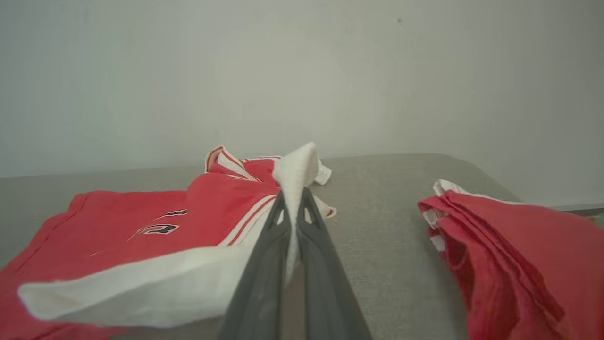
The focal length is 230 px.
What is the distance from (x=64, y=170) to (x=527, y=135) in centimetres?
114.7

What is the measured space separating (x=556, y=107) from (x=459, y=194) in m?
0.535

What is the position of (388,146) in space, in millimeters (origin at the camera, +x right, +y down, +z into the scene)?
(203, -99, 547)

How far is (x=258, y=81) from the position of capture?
0.481m

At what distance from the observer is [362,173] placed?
35.8cm

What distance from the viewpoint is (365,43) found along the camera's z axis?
447 mm

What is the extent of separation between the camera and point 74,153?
21.37 inches

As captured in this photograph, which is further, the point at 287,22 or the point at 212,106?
the point at 212,106

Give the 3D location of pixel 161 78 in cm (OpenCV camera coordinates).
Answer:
(-29.6, -22.8, 47.2)

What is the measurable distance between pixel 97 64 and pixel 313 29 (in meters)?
0.447

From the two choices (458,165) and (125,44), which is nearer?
(458,165)

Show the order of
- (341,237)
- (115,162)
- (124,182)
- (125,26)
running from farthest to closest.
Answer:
(115,162) → (125,26) → (124,182) → (341,237)

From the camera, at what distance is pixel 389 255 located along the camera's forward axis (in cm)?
21.9

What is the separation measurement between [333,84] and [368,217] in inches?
13.11

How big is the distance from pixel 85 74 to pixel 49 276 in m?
0.475

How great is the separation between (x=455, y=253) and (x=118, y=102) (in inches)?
25.93

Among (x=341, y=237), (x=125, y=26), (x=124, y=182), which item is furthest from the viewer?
(x=125, y=26)

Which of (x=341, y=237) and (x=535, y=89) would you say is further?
(x=535, y=89)

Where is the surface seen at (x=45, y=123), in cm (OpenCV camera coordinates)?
(-60.3, -14.9, 50.7)

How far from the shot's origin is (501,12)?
41.0 cm

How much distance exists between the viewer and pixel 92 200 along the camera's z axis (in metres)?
0.293

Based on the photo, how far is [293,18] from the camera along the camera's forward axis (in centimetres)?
42.8

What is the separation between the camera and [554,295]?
0.122 meters
